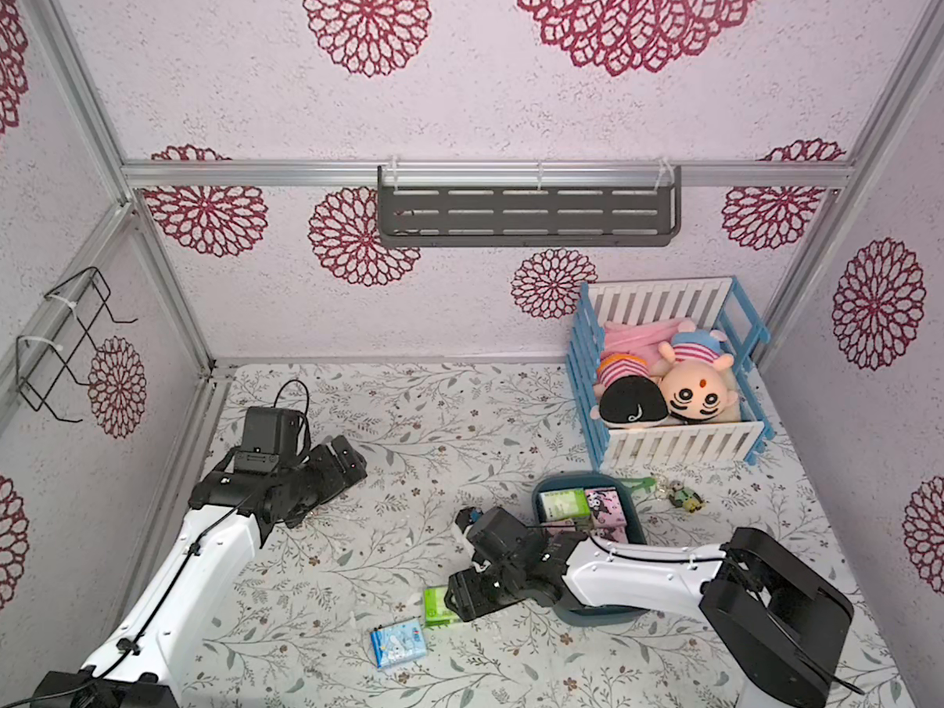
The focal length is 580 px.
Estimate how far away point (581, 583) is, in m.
0.63
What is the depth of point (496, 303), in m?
1.19
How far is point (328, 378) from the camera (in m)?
1.22
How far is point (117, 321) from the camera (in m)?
0.90
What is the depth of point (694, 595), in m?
0.51
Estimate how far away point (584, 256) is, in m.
1.11
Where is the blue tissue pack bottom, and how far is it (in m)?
(393, 644), 0.840 m
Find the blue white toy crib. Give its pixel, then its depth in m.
(601, 302), 1.099 m
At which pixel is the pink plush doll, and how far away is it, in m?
(626, 393), 1.031 m
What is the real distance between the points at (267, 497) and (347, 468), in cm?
18.1
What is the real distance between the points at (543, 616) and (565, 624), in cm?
3.5
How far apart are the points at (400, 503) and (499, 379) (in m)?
0.36
